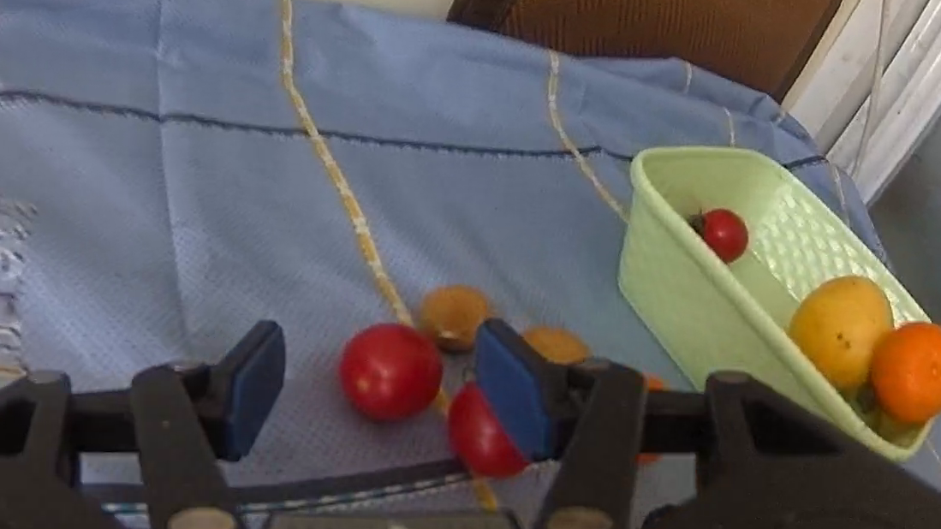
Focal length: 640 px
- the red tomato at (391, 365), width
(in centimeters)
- 2.8 cm.
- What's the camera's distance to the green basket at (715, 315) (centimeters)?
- 21.4 cm.
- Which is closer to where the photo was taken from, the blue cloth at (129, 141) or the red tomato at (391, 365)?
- The red tomato.
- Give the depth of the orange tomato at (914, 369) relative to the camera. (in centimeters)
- 17.6 cm.
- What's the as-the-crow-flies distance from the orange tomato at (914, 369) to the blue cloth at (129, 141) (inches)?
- 12.6 in.
